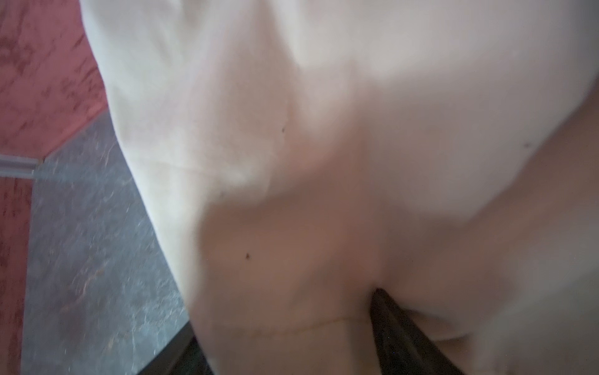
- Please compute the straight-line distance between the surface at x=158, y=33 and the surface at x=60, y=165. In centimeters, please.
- around 57.7 cm
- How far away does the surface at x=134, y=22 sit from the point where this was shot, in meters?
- around 0.085 m
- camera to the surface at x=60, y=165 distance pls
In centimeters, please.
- around 45.0 cm
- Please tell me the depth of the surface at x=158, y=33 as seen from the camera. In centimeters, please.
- around 8.7 cm
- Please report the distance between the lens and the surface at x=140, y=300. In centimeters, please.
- around 27.5 cm
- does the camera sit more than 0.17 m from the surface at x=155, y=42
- no
